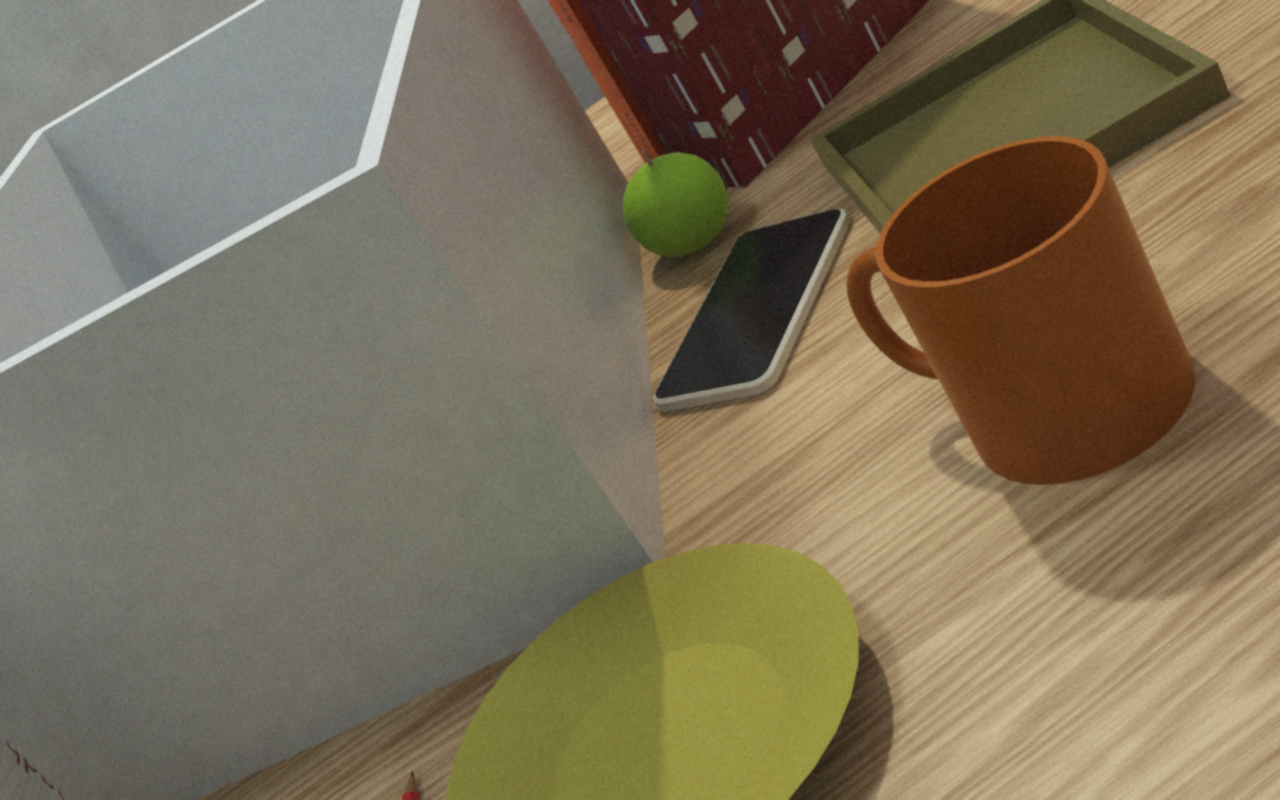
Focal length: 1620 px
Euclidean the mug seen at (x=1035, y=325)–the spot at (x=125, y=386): 0.34 m
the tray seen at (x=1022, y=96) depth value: 0.86 m
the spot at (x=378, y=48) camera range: 0.96 m
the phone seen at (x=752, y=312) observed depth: 0.82 m
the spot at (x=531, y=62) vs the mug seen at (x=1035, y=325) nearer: The mug seen at (x=1035, y=325)
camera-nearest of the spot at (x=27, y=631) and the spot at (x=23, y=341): The spot at (x=27, y=631)
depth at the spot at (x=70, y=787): 0.74 m
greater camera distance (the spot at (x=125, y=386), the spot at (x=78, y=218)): The spot at (x=78, y=218)
